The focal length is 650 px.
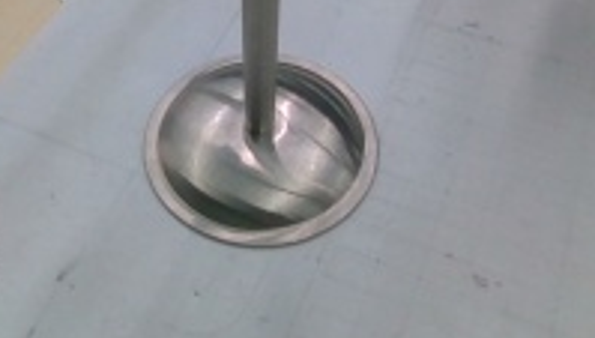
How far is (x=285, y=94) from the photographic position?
1.420 feet

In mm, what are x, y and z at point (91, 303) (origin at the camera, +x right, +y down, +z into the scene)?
(-115, 74, 357)

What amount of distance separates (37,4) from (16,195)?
18.6 centimetres

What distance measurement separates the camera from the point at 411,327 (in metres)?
0.360

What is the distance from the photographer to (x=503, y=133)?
431 millimetres

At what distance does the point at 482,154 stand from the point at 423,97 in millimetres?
55

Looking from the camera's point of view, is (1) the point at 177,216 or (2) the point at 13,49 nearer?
(1) the point at 177,216

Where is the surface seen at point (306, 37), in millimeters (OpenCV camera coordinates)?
(6, -96, 469)

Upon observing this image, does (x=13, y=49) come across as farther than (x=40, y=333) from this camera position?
Yes

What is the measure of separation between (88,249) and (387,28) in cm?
26.1

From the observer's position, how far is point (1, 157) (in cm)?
40.4

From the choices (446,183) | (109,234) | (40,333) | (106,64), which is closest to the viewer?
(40,333)

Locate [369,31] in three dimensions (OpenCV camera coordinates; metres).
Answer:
(0.051, -0.101, 0.475)

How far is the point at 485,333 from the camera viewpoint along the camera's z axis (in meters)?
0.362

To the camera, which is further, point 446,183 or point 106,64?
point 106,64

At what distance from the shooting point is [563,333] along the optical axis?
36.3 cm

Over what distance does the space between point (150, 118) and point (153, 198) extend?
6.0 cm

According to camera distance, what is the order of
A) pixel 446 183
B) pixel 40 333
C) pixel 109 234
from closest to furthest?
1. pixel 40 333
2. pixel 109 234
3. pixel 446 183

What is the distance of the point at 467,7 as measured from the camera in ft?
1.609

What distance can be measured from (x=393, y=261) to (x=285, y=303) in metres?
0.066

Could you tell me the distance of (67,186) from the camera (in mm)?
395

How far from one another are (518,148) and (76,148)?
28.3 centimetres

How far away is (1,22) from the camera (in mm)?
485
